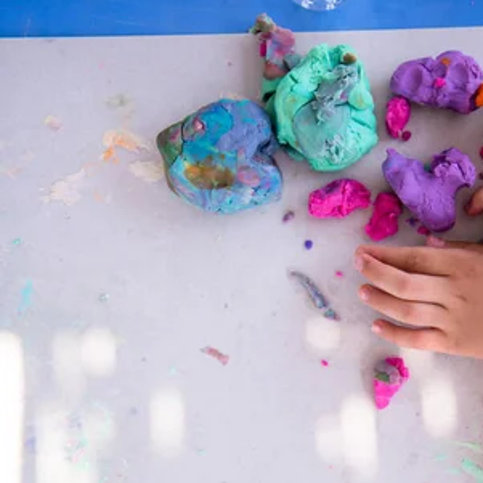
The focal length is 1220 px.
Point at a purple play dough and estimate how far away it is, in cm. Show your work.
Pixel: (440, 81)
Edges: (390, 79), (482, 81)
Apparent size = sqrt((482 - 390)^2 + (81 - 79)^2) = 92 px
Actual size: about 5.7 cm
Distance = focal length * actual size / apparent size = 1220 * 5.7 / 92 = 75.6 cm
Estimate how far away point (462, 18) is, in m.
0.794
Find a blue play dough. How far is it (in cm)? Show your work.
Pixel: (222, 158)
Edges: (156, 142), (280, 170)
Apparent size = sqrt((280 - 156)^2 + (170 - 142)^2) = 127 px
Actual size: about 7.9 cm
Distance = focal length * actual size / apparent size = 1220 * 7.9 / 127 = 75.9 cm
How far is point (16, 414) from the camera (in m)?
0.788
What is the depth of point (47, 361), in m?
0.789
